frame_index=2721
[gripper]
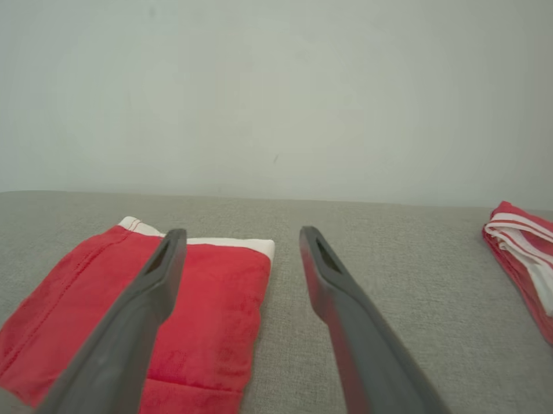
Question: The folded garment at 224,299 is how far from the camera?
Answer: 179 mm.

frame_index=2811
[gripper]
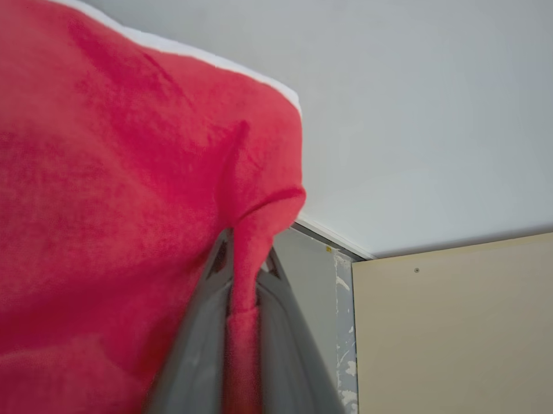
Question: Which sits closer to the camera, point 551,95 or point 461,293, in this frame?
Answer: Point 551,95.

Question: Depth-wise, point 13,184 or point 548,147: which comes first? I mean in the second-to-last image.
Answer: Point 548,147.

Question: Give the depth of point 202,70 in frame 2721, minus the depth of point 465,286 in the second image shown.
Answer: -154 mm.

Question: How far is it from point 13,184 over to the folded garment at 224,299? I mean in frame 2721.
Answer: 815 mm.

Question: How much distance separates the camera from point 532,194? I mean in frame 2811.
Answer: 585 mm.

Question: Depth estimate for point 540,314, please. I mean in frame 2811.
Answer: 515 mm.

